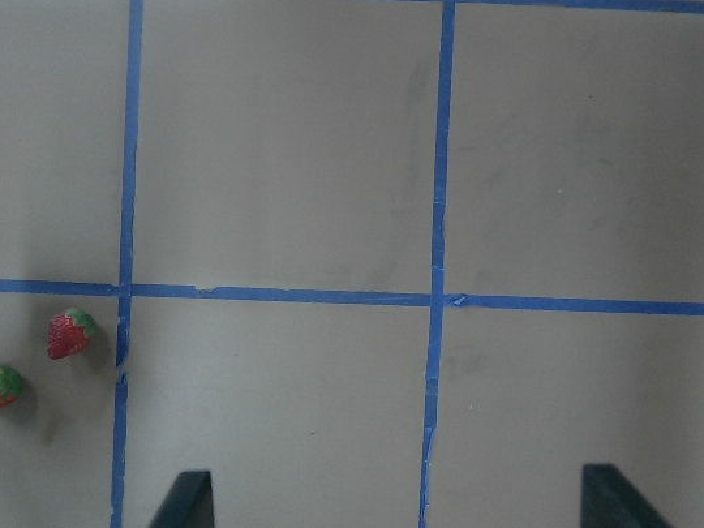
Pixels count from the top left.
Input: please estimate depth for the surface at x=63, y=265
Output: roughly 46.6 centimeters
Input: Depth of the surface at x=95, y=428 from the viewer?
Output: roughly 47.1 centimeters
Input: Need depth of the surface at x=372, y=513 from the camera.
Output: roughly 47.9 centimeters
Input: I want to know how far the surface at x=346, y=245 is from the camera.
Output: roughly 47.1 centimeters
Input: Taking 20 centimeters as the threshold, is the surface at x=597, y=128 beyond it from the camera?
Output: yes
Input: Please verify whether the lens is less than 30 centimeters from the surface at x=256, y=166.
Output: no
